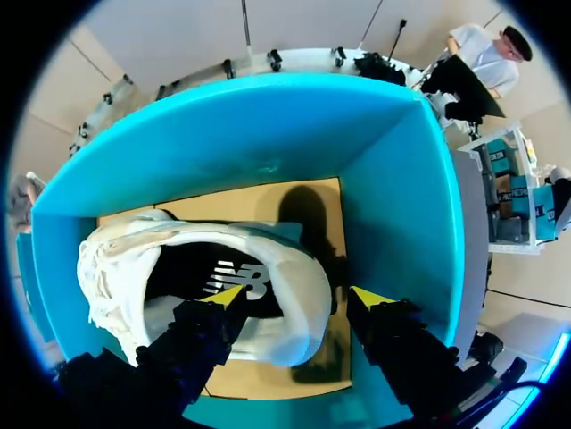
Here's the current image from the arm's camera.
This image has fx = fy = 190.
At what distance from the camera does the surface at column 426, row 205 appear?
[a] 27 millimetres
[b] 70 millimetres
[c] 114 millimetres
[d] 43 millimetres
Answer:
b
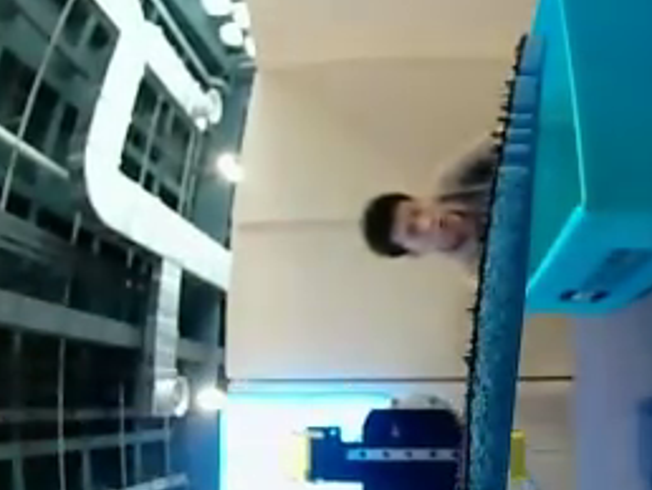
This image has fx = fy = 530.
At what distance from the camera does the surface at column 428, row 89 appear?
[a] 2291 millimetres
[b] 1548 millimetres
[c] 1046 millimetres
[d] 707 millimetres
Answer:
a
